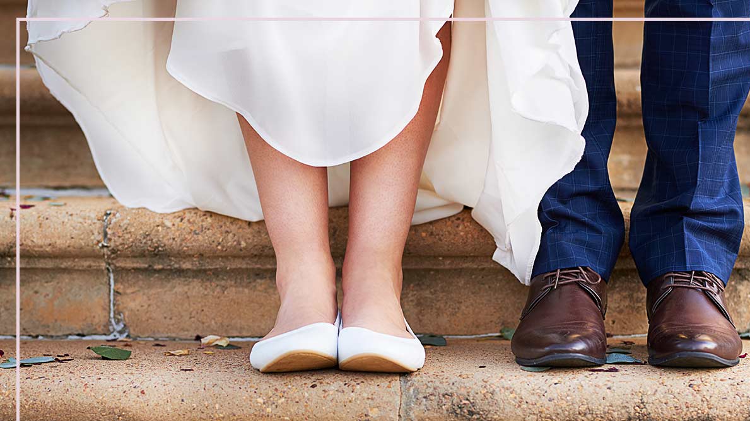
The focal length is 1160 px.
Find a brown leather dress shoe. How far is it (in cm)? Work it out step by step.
Location: (563, 321)
Opposite edges: (540, 365), (590, 269)
Size in the image = sqrt((590 - 540)^2 + (365 - 269)^2) = 108 px
Physical size: about 12.0 cm
Depth = focal length * physical size / size in the image = 1160 * 12.0 / 108 = 128.9 cm
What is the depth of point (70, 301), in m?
1.46
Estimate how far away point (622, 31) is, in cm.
192.1
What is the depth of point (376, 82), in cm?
124.8
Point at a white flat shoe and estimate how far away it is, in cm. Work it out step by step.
Location: (298, 348)
Opposite edges: (250, 360), (337, 339)
Size in the image = sqrt((337 - 250)^2 + (360 - 339)^2) = 89 px
Physical size: about 9.3 cm
Depth = focal length * physical size / size in the image = 1160 * 9.3 / 89 = 121.2 cm
